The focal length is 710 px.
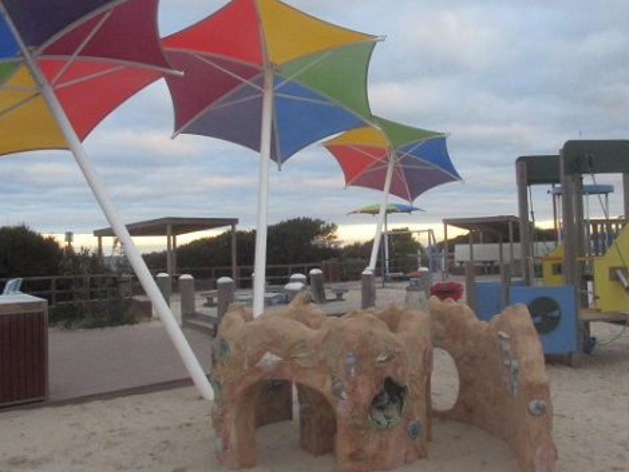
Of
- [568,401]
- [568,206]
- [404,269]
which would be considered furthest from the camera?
[404,269]

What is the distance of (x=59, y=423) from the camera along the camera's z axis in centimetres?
719

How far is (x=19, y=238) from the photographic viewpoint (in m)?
22.7

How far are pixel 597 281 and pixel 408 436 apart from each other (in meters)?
5.54

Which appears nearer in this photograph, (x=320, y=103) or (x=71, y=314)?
(x=320, y=103)

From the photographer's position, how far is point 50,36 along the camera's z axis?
7.85 metres

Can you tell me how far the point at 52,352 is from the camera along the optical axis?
37.8 feet

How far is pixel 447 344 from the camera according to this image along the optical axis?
624 centimetres

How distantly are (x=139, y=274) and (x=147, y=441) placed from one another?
211 cm

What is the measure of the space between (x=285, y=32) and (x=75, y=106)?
10.9 feet

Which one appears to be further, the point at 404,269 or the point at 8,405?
the point at 404,269

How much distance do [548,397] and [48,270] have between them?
813 inches

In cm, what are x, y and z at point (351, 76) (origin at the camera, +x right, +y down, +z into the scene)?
(61, -262, 1161)

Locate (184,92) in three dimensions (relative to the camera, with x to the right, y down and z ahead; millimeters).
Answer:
(-2166, -2383, 11871)

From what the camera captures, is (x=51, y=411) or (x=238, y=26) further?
(x=238, y=26)

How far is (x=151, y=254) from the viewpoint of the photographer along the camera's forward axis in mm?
39131

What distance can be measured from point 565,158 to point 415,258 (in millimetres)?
24640

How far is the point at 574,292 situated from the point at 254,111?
6655 mm

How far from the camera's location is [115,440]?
254 inches

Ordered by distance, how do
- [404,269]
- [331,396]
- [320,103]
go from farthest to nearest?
[404,269] → [320,103] → [331,396]

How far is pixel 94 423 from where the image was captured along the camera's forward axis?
7123 millimetres

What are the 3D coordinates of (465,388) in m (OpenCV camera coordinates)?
(1.34, 1.36, 6.31)

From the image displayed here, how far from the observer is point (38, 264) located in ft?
74.8
